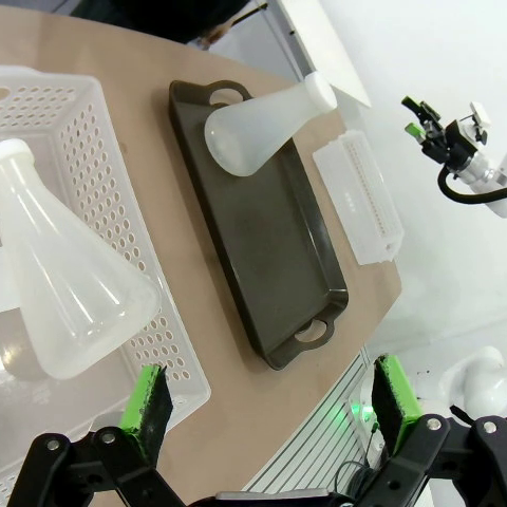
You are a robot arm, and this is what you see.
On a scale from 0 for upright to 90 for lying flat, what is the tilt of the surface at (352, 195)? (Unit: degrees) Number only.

3

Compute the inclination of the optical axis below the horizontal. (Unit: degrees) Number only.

35

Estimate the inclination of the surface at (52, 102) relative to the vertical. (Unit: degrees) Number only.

6

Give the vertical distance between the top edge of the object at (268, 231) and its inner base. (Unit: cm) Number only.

2

